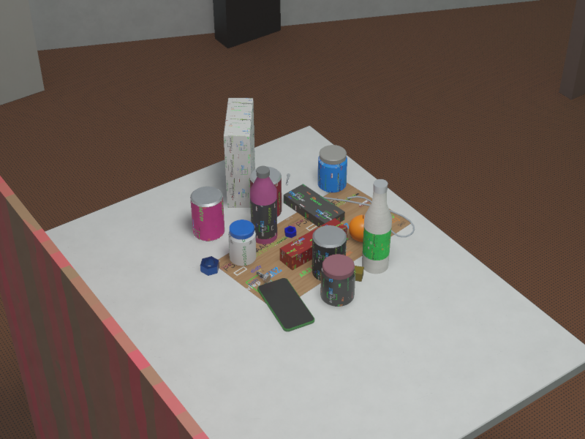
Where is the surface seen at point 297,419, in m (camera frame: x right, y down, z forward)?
(0.009, 0.384, 1.979)

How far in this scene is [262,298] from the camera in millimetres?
2232

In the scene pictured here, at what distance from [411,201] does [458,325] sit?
1770 millimetres

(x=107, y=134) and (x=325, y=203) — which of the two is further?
(x=107, y=134)

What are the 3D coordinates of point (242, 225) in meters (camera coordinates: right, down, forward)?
(-0.111, 0.014, 2.279)

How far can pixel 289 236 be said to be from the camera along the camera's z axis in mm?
2389

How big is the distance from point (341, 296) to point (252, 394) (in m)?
0.30

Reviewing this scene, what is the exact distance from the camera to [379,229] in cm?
221.4

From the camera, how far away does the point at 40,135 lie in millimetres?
4252

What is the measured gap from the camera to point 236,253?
228.8cm

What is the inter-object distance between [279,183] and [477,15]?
2951mm

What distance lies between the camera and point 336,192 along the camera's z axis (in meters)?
2.52

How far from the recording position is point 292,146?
8.769ft

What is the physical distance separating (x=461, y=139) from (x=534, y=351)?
7.240ft

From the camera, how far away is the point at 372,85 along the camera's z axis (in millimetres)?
4550

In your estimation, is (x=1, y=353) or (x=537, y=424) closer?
(x=537, y=424)

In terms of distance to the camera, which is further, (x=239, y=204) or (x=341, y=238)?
(x=239, y=204)
